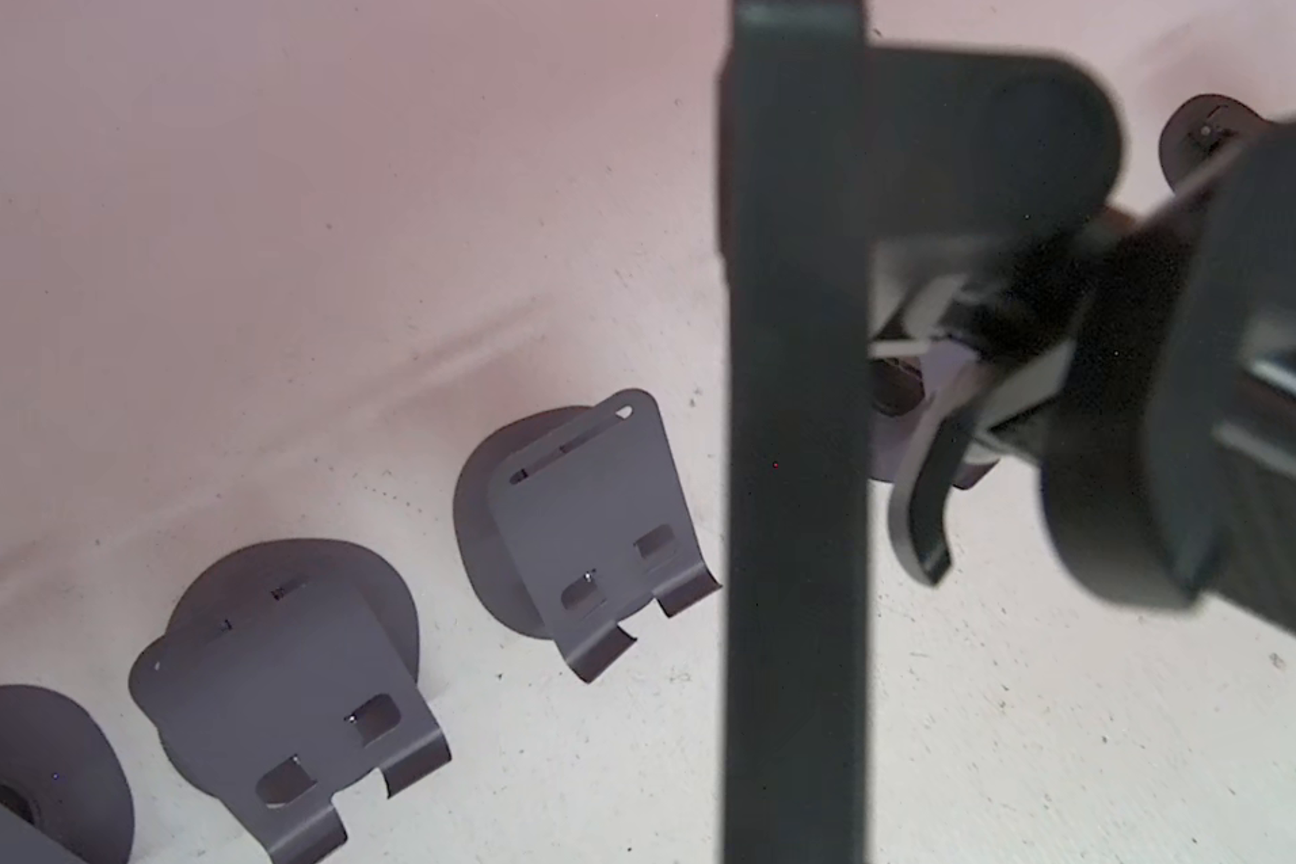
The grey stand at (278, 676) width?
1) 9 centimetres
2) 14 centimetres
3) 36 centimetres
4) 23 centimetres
1
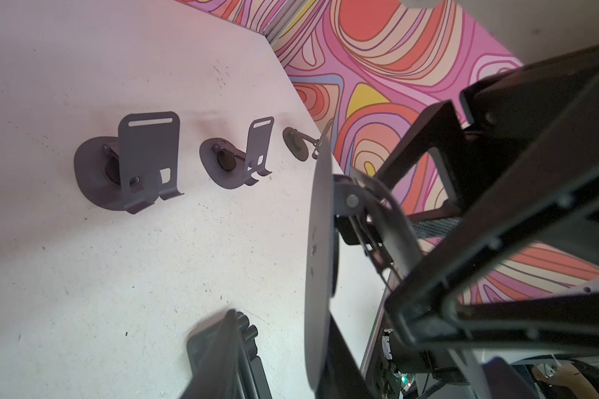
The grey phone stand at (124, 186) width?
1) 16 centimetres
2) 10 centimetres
2
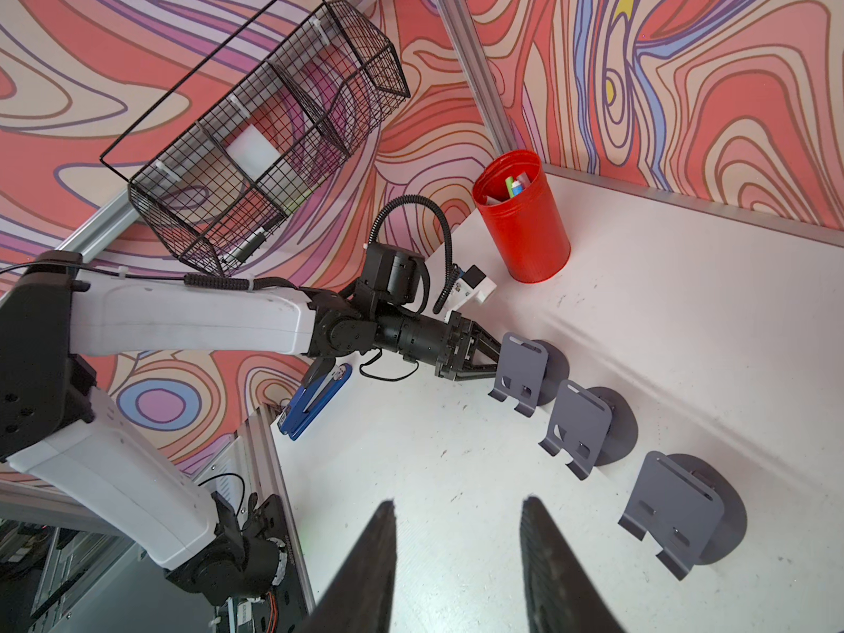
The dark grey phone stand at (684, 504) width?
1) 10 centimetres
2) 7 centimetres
1
